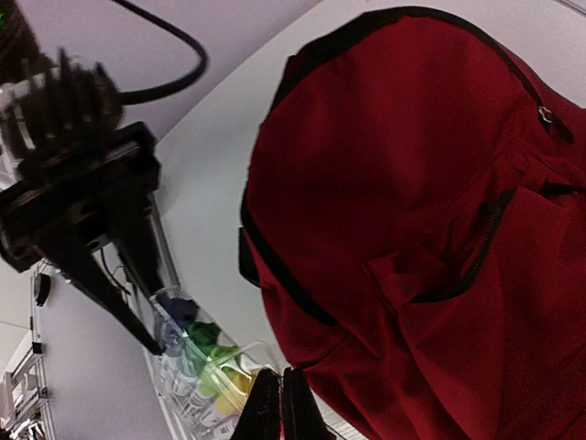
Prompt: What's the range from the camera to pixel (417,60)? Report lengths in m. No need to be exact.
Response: ~0.22 m

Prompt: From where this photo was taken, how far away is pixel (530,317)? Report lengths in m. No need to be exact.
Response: ~0.17 m

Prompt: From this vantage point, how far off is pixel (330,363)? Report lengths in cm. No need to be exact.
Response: ~21 cm

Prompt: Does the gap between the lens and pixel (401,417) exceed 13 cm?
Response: yes

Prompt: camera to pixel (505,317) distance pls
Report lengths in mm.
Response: ~155 mm

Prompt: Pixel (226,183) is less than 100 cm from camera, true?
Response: yes

